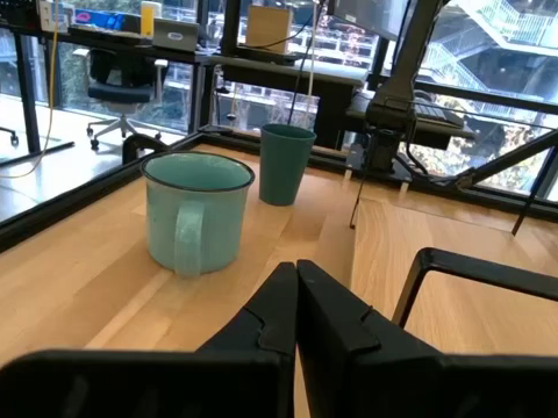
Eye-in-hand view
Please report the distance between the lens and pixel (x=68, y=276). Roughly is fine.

34 centimetres or so.

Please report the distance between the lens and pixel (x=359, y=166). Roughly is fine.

74 centimetres or so.

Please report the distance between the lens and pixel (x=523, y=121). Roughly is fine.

224 centimetres or so.

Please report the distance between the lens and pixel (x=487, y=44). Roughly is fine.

218 centimetres or so.

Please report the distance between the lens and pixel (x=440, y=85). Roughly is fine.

221 centimetres or so.

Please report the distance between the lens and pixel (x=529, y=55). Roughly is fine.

217 centimetres or so.

